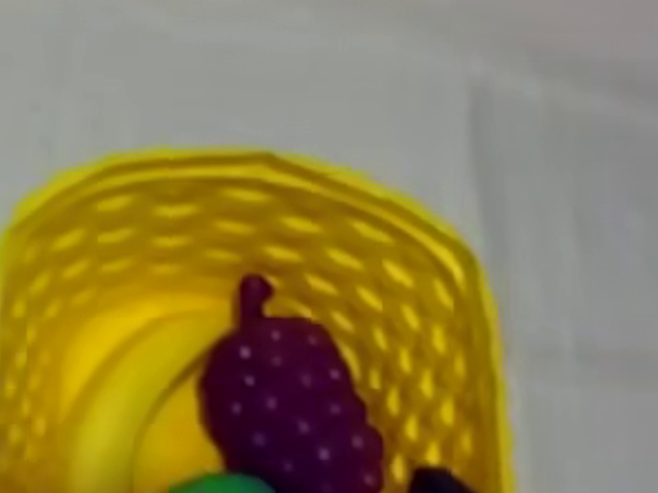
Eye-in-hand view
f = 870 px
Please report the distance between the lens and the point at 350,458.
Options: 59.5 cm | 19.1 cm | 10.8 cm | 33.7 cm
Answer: 33.7 cm
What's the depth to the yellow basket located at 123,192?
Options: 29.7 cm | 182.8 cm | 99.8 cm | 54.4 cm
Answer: 29.7 cm
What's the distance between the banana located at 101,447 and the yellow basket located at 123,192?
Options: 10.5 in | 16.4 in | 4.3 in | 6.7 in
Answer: 4.3 in
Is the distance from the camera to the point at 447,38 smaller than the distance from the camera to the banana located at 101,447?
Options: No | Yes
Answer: No
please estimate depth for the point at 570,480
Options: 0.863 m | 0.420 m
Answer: 0.420 m
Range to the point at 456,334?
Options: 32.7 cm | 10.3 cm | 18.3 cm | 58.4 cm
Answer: 32.7 cm
